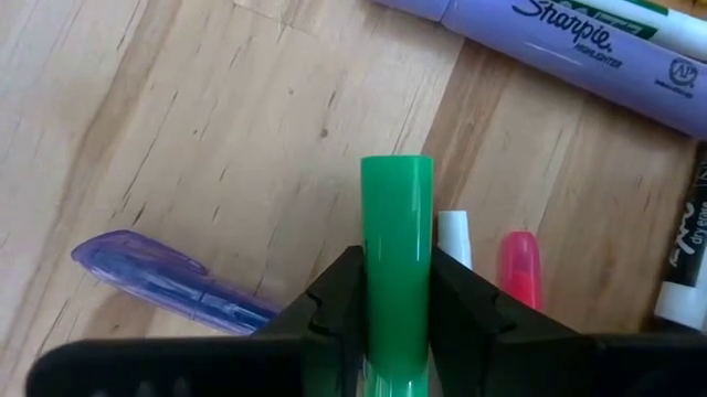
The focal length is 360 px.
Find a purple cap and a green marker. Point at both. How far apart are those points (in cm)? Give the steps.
Purple cap: pixel (166, 280), depth ≈ 9.1 cm
Green marker: pixel (394, 221), depth ≈ 7.5 cm
Offset in the image plane ≈ 5.9 cm
Depth offset = 9.1 - 7.5 = 1.6 cm
Straight-line distance = √(offset in the image plane² + depth offset²) = √(5.9² + 1.6²) = 6.1 cm
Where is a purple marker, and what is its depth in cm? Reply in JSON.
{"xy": [573, 44], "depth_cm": 9.6}
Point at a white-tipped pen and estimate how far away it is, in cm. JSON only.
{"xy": [453, 238], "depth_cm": 10.0}
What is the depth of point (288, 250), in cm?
10.3
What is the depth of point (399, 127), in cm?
10.5
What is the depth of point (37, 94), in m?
0.100
